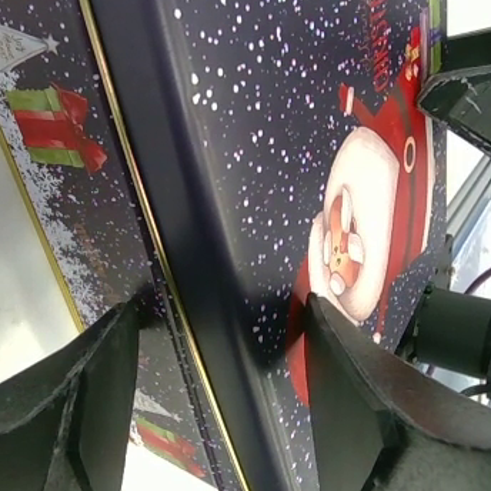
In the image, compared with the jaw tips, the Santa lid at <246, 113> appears higher.
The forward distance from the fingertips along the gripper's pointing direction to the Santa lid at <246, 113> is 0.5 inches.
